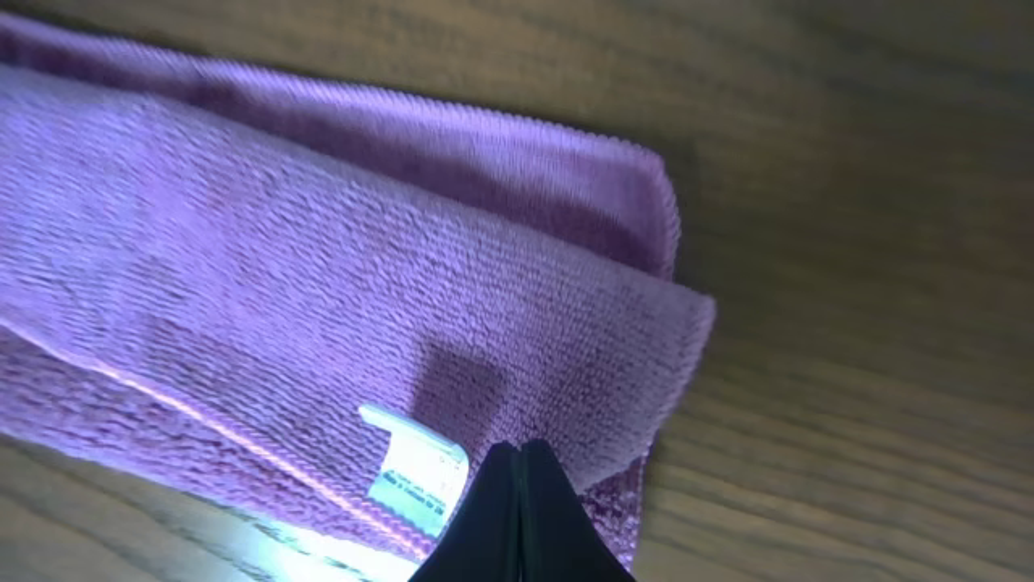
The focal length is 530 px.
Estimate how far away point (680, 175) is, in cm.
14.0
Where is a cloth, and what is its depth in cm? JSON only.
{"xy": [302, 248], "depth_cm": 12.4}
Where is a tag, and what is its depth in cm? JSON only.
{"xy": [422, 477], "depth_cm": 12.2}
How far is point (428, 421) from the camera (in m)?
0.125
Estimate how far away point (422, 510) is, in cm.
12.2
